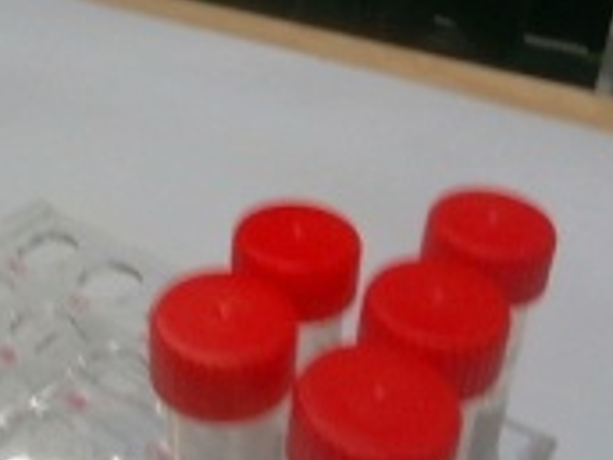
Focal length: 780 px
more distant: the tray at column 30, row 429 or the tubes at column 351, row 361 - The tray.
true distance the tray at column 30, row 429 to the tubes at column 351, row 361 - 9.1 centimetres.
depth to the spot at column 112, row 33 - 55.2 centimetres.
